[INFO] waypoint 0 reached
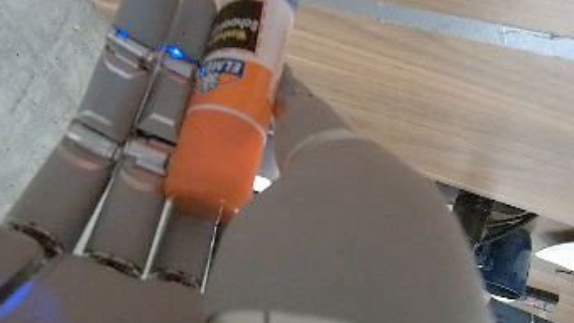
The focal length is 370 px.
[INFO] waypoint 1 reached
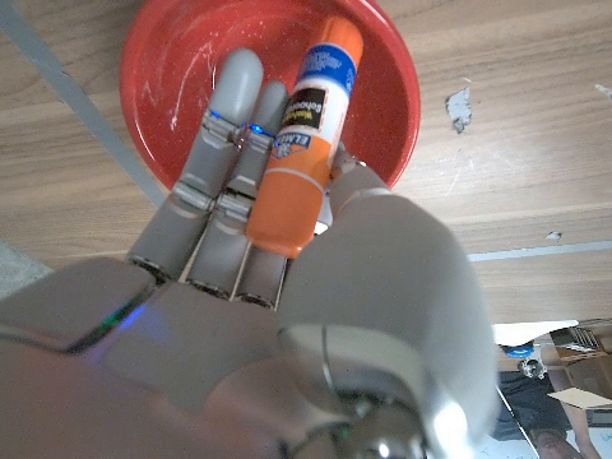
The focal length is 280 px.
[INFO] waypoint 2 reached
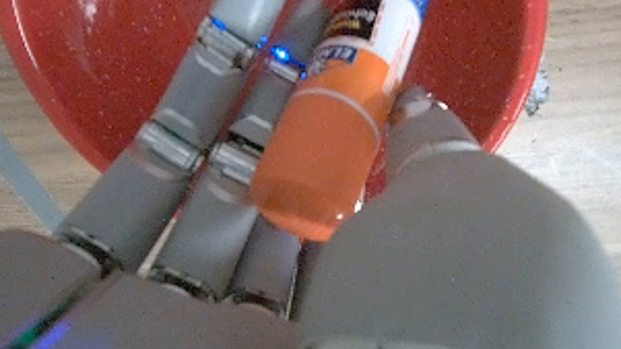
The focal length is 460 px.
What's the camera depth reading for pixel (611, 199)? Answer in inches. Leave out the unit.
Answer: 9.9
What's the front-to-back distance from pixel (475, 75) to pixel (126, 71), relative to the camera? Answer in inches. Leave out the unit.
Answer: 1.0
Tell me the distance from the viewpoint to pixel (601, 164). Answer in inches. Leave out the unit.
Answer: 9.2
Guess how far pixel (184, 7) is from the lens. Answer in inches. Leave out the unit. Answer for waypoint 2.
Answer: 7.4
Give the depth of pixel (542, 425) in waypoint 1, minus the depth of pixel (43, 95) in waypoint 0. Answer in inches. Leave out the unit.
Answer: 33.7
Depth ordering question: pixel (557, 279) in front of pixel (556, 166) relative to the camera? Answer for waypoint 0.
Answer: no
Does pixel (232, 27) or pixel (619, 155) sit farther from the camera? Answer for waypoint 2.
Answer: pixel (619, 155)
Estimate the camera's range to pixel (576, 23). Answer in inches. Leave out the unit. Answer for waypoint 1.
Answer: 6.5
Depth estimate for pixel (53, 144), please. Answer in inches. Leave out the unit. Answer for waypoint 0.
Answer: 17.8
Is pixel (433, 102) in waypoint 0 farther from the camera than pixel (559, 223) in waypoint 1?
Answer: yes
